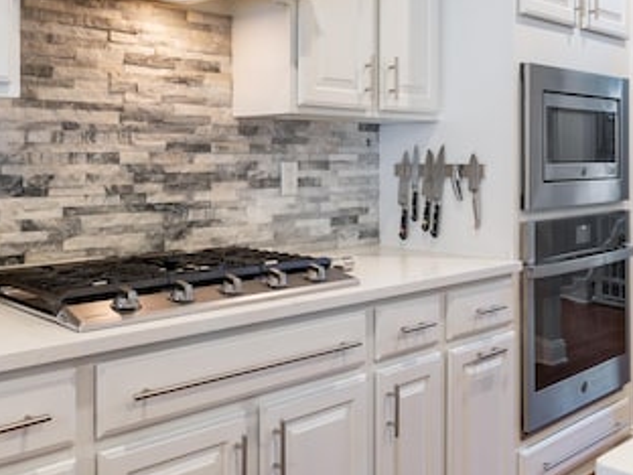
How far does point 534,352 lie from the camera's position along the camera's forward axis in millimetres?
2643

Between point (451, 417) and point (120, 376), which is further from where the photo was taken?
point (451, 417)

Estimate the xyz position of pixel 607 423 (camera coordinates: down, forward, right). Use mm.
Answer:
(747, 3067, 1184)

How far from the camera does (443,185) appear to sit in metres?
2.82

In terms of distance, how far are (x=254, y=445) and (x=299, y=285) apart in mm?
407

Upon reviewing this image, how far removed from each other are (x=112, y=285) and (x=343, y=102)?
1.08 metres

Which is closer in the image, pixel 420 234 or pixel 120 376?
pixel 120 376

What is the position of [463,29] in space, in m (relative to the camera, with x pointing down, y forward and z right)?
(-0.78, 2.72, 0.55)

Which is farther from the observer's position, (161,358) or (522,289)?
(522,289)

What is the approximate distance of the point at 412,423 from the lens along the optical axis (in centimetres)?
223

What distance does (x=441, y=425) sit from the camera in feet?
7.63

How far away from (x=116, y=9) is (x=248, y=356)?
1.13 m

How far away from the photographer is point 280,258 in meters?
2.21

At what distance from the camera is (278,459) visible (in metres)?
1.88

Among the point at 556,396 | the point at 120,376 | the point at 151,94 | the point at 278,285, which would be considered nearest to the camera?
the point at 120,376

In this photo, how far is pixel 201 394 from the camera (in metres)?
1.72

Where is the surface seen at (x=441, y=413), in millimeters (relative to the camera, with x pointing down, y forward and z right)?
(530, 2325, 383)

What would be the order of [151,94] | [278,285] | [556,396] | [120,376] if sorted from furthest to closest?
[556,396] → [151,94] → [278,285] → [120,376]

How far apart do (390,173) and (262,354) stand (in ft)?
4.50

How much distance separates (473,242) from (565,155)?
1.61ft

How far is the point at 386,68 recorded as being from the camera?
258 centimetres

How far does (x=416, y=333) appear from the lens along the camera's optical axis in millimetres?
2224

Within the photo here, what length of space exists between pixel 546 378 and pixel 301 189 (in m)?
1.12
